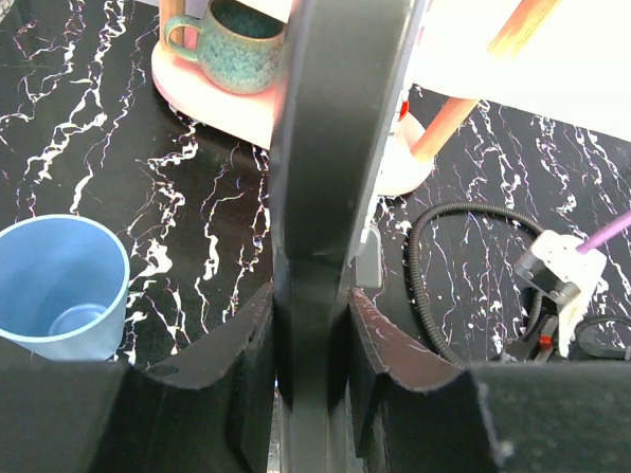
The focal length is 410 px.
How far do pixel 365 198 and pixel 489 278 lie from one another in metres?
0.506

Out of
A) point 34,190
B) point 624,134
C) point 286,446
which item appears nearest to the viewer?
point 286,446

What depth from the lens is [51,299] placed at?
332 millimetres

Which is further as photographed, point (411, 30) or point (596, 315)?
point (596, 315)

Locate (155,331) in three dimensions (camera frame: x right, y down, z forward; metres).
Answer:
(-0.148, 0.088, 0.378)

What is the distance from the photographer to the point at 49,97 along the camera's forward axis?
47.2 cm

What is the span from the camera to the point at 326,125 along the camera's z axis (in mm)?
73

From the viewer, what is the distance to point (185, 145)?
0.496 meters

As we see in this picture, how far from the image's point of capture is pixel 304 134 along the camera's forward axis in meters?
0.074

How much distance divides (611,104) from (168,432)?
96.9 cm

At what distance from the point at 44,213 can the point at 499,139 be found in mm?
670

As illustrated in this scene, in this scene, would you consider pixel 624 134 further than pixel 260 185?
Yes

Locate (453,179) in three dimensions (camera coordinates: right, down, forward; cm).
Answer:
(20.6, -8.5, 61.4)

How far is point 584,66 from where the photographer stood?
2.297 ft

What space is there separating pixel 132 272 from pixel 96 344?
11.5 cm

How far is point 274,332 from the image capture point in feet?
0.323

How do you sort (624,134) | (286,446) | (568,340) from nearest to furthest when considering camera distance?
(286,446) → (568,340) → (624,134)

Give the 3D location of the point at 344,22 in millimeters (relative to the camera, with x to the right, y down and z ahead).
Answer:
(5, -34, 67)

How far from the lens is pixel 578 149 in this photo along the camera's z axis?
76.6 cm

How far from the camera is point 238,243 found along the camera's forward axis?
1.480 ft

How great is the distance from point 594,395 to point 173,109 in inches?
21.80

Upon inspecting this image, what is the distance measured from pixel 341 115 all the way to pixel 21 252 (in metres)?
0.289

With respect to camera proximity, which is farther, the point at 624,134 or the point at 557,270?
the point at 624,134
